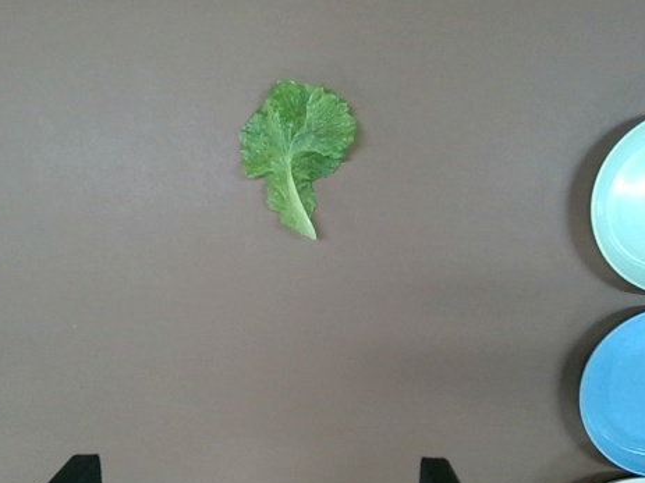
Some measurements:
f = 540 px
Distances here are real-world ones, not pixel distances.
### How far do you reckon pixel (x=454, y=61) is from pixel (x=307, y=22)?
7 inches

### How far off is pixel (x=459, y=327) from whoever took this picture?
25 inches

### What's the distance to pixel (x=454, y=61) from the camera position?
24 inches

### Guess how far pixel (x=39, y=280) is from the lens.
24 inches

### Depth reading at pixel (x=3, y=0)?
24 inches

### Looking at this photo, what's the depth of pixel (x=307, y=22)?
24 inches

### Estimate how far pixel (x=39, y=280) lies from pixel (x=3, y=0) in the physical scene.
12 inches

